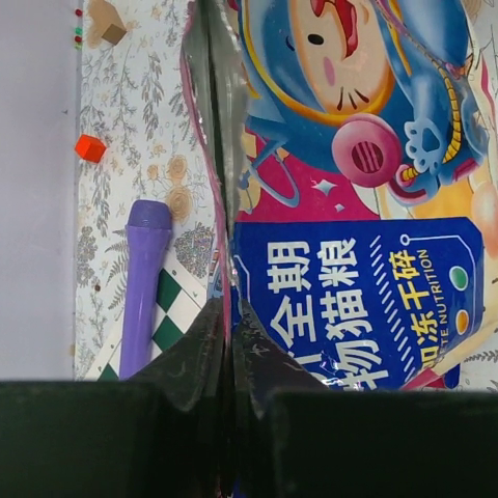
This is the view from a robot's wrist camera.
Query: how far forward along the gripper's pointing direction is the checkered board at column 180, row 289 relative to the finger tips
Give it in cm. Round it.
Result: Roughly 20cm.
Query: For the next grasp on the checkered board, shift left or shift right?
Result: Left.
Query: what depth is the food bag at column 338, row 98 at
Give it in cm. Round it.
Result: Roughly 19cm.
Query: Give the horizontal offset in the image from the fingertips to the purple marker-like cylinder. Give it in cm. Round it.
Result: Left: 9cm.
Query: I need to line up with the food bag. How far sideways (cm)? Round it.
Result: Right: 5cm.
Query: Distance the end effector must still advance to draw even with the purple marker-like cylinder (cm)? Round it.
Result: Roughly 24cm.
